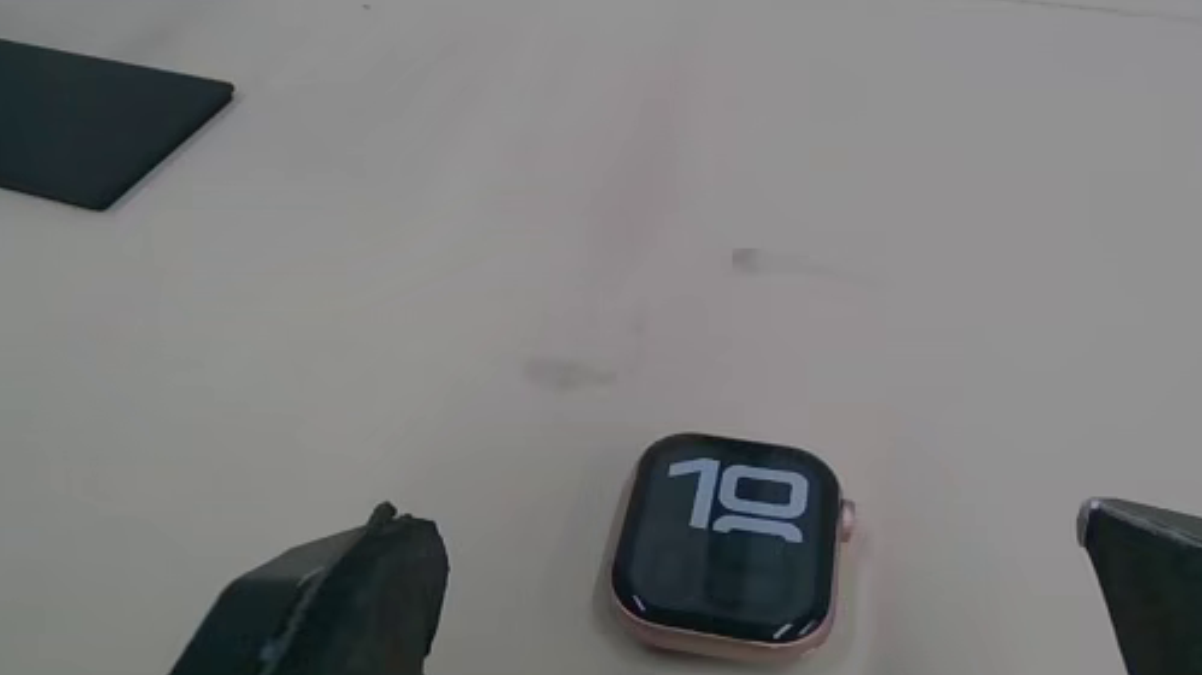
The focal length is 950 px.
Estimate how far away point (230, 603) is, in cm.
7.0
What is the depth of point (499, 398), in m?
0.180
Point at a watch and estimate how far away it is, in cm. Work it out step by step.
Pixel: (733, 531)
Endpoints: (623, 527), (836, 570)
Size in pixels = sqrt((836 - 623)^2 + (570 - 527)^2) = 217 px
Physical size ≈ 3.3 cm
Distance = focal length * physical size / size in pixels = 950 * 3.3 / 217 = 14.4 cm
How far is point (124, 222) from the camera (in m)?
0.217
